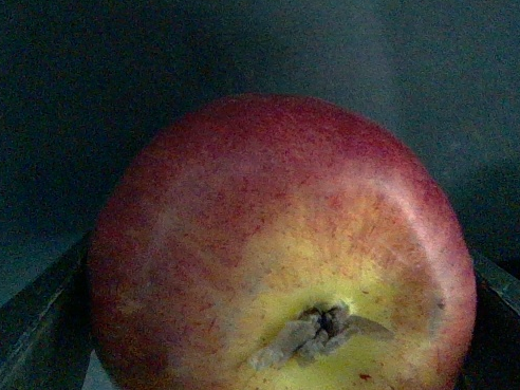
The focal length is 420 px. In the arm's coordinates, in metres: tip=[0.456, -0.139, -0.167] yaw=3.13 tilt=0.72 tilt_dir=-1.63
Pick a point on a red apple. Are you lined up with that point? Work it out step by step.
Red apple: at (282, 253)
Going straight down, the gripper lands at: (267, 245)
Gap right in the image ≈ -0.003 m
Gap up in the image ≈ 0.000 m
Image right, in the arm's axes = (cos(yaw), sin(yaw)) = (cos(3.13), sin(3.13)) = (-1.000, 0.012)
Image up, in the arm's axes = (-sin(yaw), cos(yaw)) = (-0.012, -1.000)
Move = gap right × image right + gap up × image up = -0.003 × (-1.000, 0.012) + 0.000 × (-0.012, -1.000) = (0.003, 0.000) m
Goal = tip + move = (0.456, -0.139) + (0.003, 0.000) = (0.459, -0.139) m
Length of the move = √(0.003² + 0.000²) = 0.003 m
Lined up (within 0.02 m)? 0.003 < 0.02, so yes
